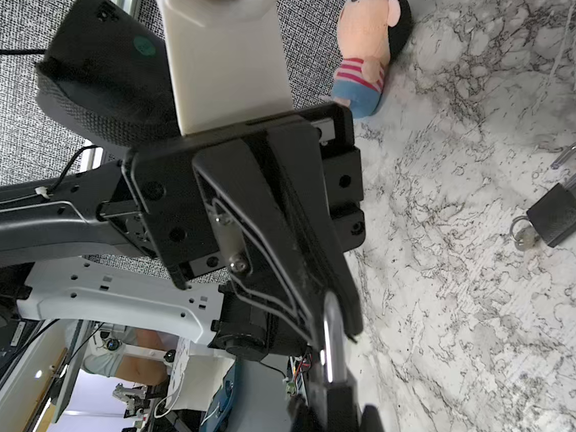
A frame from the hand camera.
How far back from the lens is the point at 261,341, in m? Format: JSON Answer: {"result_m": 0.460}
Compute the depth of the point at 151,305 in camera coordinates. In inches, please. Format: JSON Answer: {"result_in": 16.6}
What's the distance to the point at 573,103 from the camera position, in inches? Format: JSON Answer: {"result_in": 8.6}
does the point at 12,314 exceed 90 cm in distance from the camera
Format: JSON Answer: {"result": false}
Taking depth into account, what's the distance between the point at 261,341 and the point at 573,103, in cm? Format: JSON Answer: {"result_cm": 41.1}
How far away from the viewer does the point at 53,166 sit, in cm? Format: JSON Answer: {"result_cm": 70.4}
